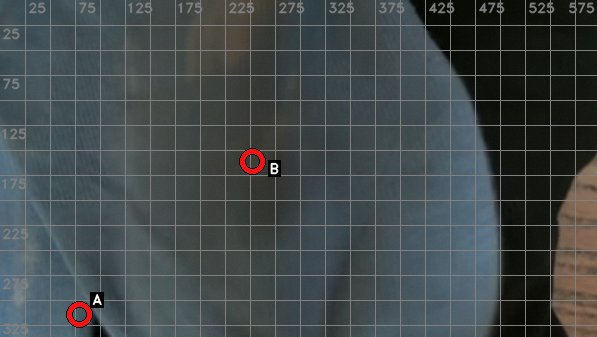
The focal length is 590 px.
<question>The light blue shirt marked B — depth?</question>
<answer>14.0 centimeters</answer>
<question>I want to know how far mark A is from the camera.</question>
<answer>15.0 centimeters</answer>
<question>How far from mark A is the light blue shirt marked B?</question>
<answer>5.7 centimeters</answer>
